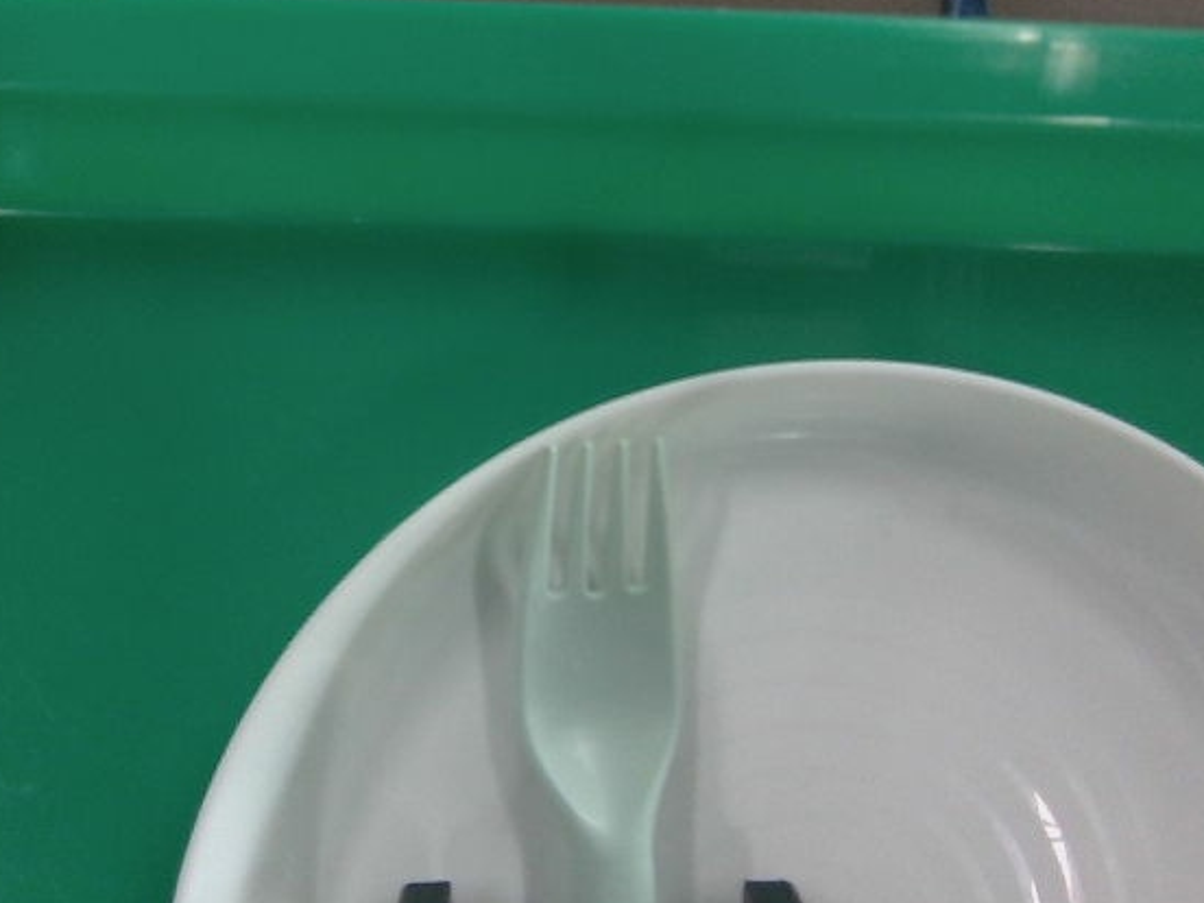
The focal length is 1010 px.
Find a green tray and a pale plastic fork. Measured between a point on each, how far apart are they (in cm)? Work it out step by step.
Green tray: at (208, 275), depth ~ 16.1 cm
Pale plastic fork: at (600, 681), depth ~ 15.3 cm
Offset across the image ~ 8.8 cm
Depth offset = 16.1 - 15.3 = 0.8 cm
Straight-line distance = sqrt(offset across the image**2 + depth offset**2) = sqrt(8.8**2 + 0.8**2) = 8.8 cm
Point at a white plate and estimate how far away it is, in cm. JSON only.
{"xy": [949, 581], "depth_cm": 15.7}
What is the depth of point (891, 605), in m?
0.157
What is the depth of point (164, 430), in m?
0.161
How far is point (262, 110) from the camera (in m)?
0.131
